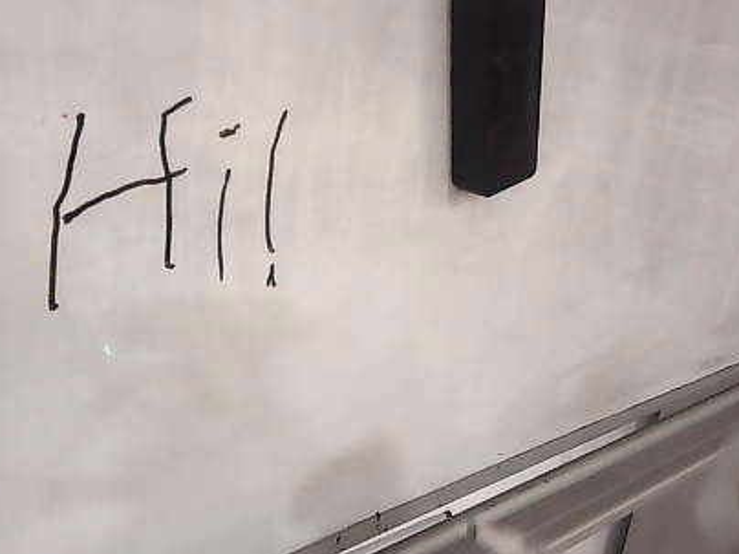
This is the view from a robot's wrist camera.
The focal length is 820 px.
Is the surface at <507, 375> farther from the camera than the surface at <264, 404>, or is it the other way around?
surface at <507, 375>
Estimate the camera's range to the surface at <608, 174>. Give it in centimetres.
62.1
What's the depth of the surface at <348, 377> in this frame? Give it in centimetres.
51.3
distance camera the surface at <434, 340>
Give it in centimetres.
55.7
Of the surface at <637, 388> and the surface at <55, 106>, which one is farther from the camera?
surface at <637, 388>
